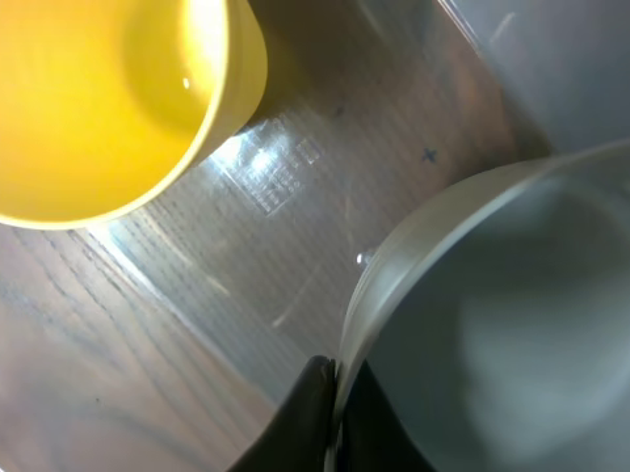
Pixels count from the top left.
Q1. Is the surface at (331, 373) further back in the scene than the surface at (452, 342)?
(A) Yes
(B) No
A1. (B)

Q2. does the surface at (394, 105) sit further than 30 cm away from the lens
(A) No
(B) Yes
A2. (A)

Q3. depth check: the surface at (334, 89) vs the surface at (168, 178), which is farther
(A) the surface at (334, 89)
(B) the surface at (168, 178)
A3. (A)

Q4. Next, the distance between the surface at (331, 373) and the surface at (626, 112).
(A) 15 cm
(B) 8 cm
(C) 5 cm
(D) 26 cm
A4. (A)

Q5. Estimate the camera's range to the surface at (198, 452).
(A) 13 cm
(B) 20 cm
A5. (B)

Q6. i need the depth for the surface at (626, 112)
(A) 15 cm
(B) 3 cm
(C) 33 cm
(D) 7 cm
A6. (A)

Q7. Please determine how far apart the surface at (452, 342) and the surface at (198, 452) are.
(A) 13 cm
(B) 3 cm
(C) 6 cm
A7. (A)

